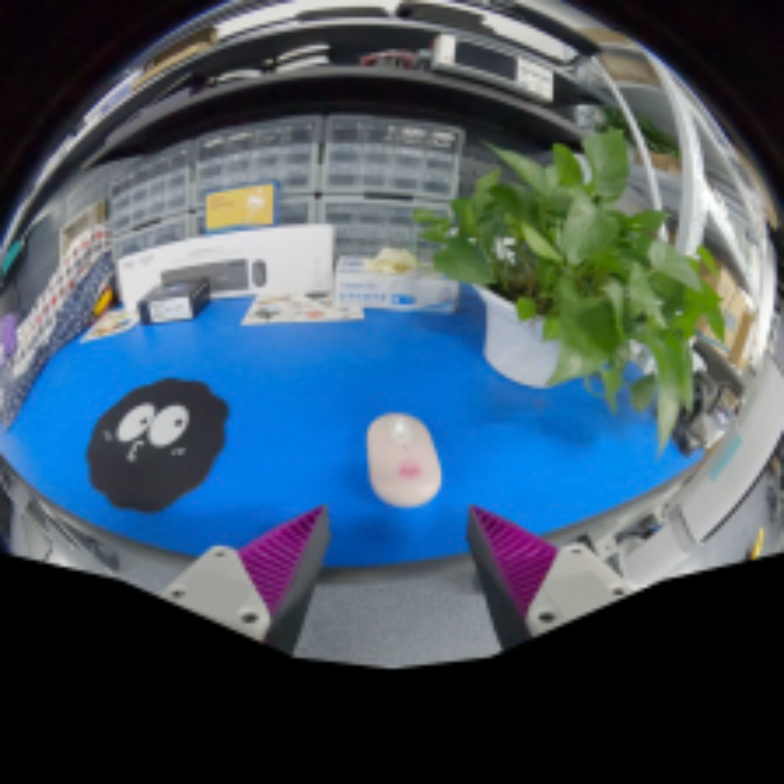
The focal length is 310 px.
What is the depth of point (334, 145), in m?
0.446
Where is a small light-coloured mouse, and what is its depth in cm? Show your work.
Position in the image: (404, 463)
Edges: (369, 460), (435, 460)
Apparent size = 435 - 369 = 66 px
Real size ≈ 5.4 cm
Depth = focal length · real size / apparent size = 310 · 5.4 / 66 = 25.4 cm
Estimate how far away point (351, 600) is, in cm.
84.2
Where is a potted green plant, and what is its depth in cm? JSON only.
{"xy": [572, 285], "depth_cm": 20.5}
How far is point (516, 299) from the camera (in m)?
0.397
